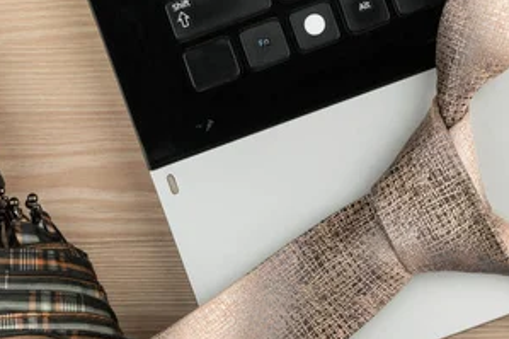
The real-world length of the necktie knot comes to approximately 5.6 centimetres.
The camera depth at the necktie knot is 50.1 centimetres.
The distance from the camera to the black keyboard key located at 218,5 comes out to 49.8 centimetres.
